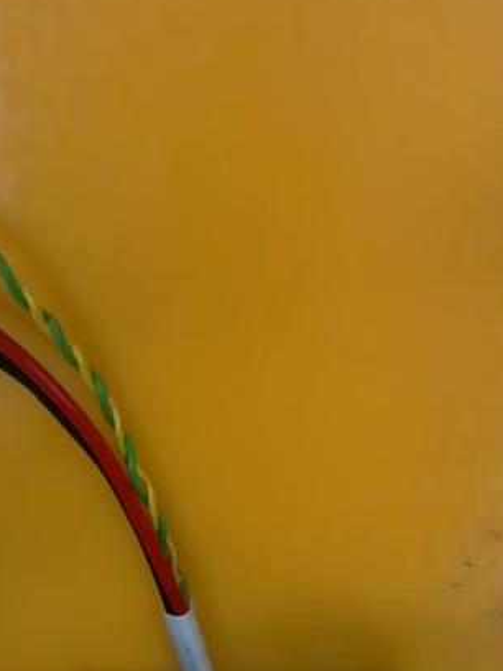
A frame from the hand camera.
camera range to the surface at (58, 428) ... 8.6 centimeters
sensor-to-surface at (303, 395) distance ... 8.6 centimeters
distance camera to the surface at (230, 464) ... 8.8 centimeters
the surface at (380, 333) depth ... 8.3 centimeters
camera depth of the surface at (43, 505) ... 9.0 centimeters
distance from camera to the surface at (124, 111) ... 7.6 centimeters
distance camera to the surface at (309, 217) ... 7.9 centimeters
